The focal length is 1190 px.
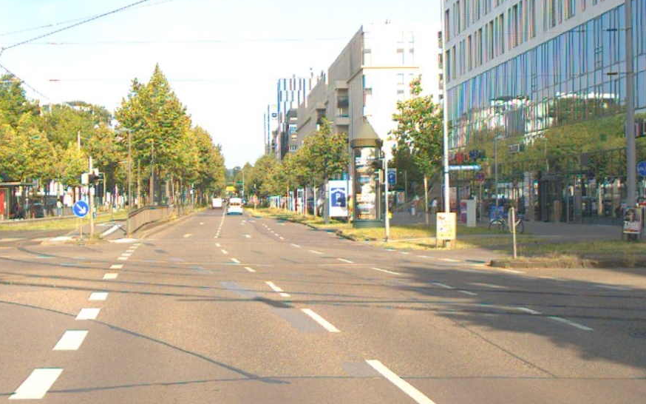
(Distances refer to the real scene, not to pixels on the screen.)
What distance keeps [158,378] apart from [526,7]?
2891 inches

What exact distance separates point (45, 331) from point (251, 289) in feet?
22.1

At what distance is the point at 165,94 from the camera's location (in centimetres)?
7526

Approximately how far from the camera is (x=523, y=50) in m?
80.4

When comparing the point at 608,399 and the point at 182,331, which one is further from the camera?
the point at 182,331

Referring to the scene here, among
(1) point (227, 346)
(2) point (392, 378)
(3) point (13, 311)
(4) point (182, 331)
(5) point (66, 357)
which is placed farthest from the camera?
(3) point (13, 311)

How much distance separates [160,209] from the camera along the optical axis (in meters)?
75.5

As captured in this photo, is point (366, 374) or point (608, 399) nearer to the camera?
point (608, 399)

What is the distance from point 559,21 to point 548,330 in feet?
200

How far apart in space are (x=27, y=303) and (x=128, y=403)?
28.9ft

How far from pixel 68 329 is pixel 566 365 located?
18.9 feet

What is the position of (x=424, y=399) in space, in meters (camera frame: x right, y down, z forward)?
(0.77, 1.42, 9.13)

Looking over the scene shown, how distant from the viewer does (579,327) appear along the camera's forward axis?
14.0 m

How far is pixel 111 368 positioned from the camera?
10.6 meters

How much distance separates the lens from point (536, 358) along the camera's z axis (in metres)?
11.4

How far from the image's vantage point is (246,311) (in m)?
15.6

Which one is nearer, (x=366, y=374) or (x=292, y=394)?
(x=292, y=394)

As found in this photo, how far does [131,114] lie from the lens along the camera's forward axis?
209 ft

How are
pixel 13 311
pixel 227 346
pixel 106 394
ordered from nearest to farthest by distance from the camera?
pixel 106 394
pixel 227 346
pixel 13 311

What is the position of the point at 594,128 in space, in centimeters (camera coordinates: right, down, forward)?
(1466, -378, 6551)

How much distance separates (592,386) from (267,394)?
2670 mm

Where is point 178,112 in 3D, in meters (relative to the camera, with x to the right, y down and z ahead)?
(-9.19, -5.40, 75.21)

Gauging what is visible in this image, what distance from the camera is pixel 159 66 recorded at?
74.8 metres
